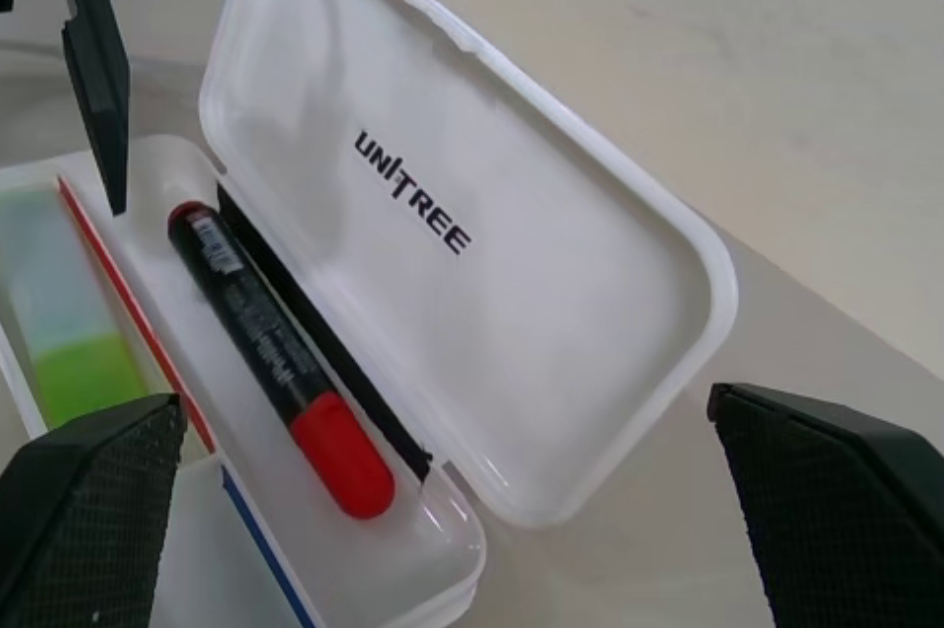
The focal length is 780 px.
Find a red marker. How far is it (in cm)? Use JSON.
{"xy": [336, 447], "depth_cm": 20.3}
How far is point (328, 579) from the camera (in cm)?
19.5
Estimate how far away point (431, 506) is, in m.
0.209
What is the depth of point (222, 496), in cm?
21.1
